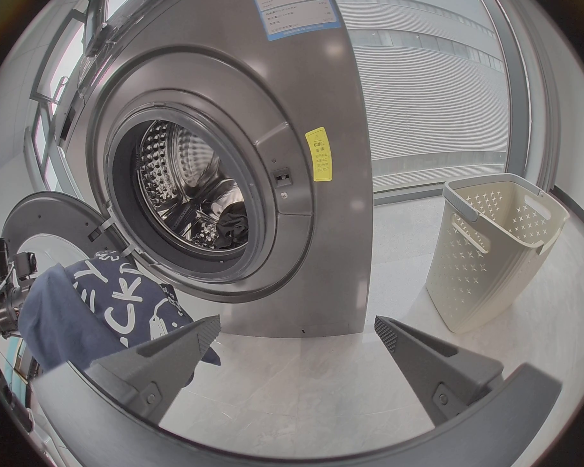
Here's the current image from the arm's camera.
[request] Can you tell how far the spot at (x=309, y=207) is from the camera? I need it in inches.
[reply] 7.8
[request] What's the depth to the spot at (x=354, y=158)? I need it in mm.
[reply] 154
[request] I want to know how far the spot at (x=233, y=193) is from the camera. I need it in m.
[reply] 0.514
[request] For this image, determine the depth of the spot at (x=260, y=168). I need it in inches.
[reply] 7.0
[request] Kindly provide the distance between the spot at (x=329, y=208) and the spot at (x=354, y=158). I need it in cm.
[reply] 6.2
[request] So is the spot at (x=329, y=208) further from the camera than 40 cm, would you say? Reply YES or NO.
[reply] NO.
